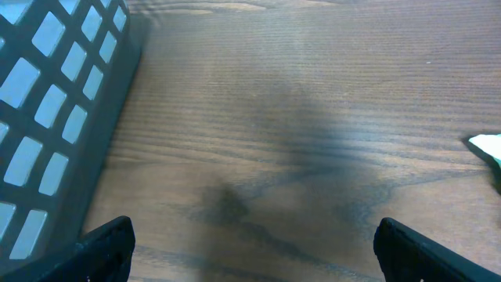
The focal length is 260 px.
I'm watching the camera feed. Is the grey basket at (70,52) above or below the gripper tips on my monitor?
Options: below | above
above
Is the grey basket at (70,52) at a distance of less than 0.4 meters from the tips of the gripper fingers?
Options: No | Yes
Yes
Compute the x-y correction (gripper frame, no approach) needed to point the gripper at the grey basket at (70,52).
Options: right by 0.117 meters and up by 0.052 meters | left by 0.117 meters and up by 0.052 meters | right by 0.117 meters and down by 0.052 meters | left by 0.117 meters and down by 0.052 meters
left by 0.117 meters and up by 0.052 meters
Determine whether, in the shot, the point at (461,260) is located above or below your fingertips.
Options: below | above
below
